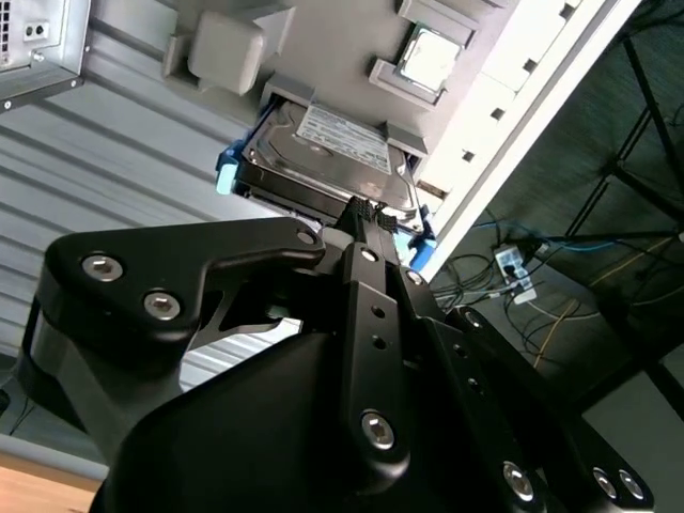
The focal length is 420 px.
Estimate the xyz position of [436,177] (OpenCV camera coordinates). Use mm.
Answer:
(83, -66, 366)

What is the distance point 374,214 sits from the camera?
6.37 inches

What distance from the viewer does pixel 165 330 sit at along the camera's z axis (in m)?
0.068

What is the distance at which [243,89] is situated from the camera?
19.6cm

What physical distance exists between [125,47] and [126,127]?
0.063 m

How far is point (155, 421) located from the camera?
58mm

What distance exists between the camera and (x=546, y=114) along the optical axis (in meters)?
0.333

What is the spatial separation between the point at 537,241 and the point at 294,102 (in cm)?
117.9

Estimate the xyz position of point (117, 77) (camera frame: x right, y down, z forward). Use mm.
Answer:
(-177, -140, 331)

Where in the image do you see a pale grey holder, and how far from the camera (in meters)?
(226,48), 0.185 meters

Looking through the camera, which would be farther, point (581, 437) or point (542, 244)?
point (542, 244)

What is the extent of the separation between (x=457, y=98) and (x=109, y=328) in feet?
1.032

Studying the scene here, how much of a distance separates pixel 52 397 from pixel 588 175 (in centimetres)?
137.7

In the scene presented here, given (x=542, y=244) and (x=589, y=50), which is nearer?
(x=589, y=50)

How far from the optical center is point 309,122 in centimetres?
27.1

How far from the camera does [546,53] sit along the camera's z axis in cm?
31.1

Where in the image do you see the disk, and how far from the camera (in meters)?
(332, 150), 0.248 meters

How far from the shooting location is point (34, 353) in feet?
0.258

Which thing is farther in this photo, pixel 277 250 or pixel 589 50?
pixel 589 50
